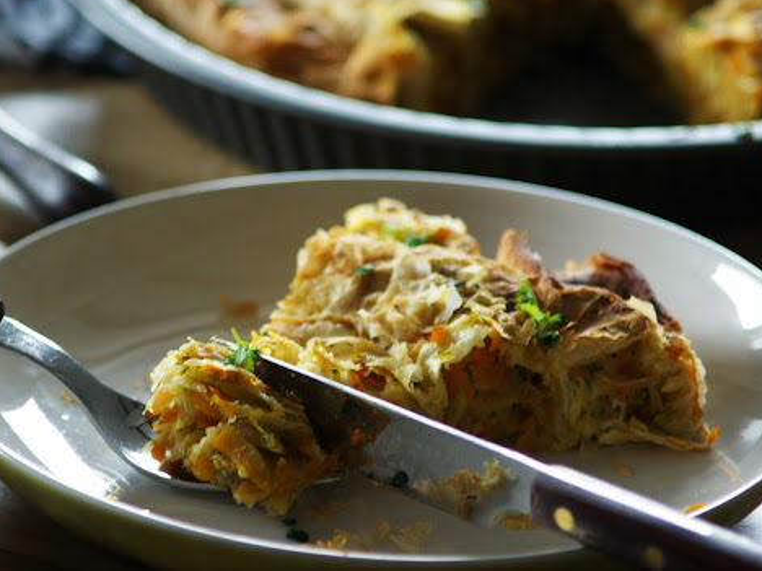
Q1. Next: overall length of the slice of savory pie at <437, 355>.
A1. 12.6 centimetres

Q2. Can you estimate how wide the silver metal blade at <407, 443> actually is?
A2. 1.6 centimetres

